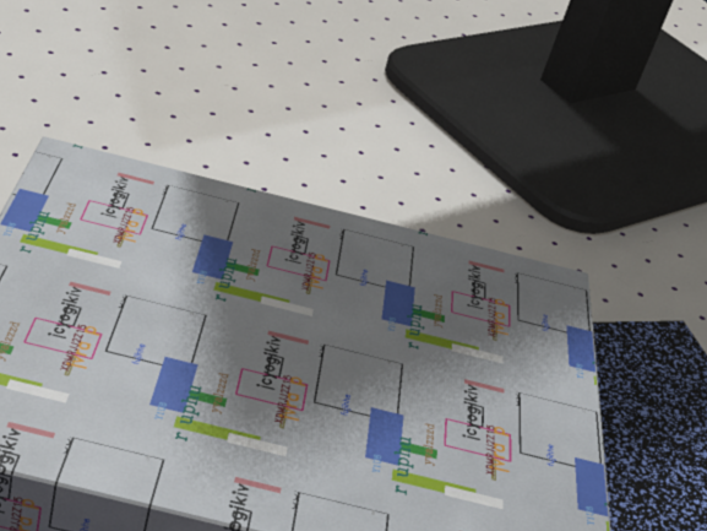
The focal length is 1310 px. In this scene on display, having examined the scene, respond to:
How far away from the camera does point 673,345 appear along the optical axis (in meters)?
0.59

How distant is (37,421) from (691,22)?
627 mm

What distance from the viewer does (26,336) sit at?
0.41 m

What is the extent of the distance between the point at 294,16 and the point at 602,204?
8.59 inches

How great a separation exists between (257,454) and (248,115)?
29.9 cm

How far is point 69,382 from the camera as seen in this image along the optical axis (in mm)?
396

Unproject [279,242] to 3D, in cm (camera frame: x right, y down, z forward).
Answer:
(-2.7, -0.8, 47.6)

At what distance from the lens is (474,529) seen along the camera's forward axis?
1.278 ft

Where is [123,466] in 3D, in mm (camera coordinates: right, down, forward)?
(-66, 58, 375)

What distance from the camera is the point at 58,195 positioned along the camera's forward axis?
46.7 centimetres

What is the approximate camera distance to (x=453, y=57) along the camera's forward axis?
0.74m

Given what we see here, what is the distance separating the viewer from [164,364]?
41.2 centimetres

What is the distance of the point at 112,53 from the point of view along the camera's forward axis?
0.68m

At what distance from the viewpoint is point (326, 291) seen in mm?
461

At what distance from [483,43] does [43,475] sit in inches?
18.37

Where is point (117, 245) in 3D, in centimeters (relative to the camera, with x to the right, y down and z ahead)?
(-8.2, -0.7, 45.3)
